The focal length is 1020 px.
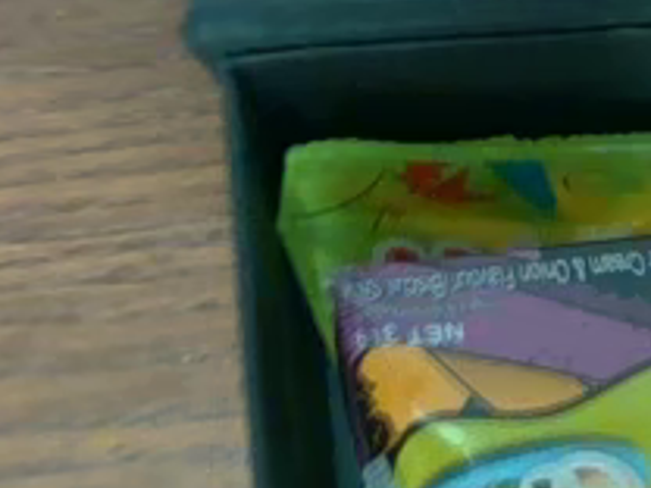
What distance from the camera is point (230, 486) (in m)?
0.232

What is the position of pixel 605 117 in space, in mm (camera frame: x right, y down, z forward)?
(52, -24, 188)

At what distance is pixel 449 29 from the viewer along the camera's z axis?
6.14 inches

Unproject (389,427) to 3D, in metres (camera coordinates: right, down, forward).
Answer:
(0.009, 0.025, 0.141)

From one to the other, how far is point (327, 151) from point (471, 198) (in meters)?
0.026

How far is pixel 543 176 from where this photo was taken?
0.577 ft

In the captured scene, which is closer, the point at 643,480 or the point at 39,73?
the point at 643,480

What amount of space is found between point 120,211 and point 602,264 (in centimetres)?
13.1

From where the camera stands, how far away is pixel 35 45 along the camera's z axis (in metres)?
0.253

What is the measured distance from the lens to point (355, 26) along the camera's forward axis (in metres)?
0.157

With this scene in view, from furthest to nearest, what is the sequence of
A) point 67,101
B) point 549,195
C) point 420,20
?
point 67,101 > point 549,195 > point 420,20

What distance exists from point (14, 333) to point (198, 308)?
4.0cm

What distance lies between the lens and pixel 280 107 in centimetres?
17.5

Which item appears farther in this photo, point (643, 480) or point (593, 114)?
point (593, 114)

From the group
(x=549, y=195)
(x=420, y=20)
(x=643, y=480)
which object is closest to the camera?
(x=643, y=480)

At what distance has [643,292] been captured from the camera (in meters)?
0.142

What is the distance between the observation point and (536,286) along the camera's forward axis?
0.472 ft

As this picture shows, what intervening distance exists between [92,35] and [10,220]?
45mm

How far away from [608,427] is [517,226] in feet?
0.173

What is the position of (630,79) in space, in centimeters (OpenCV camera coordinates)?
(5.2, -2.9, 17.2)

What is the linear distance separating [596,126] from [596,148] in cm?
1.9

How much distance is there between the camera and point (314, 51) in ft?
0.523

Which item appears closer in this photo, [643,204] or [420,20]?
[420,20]
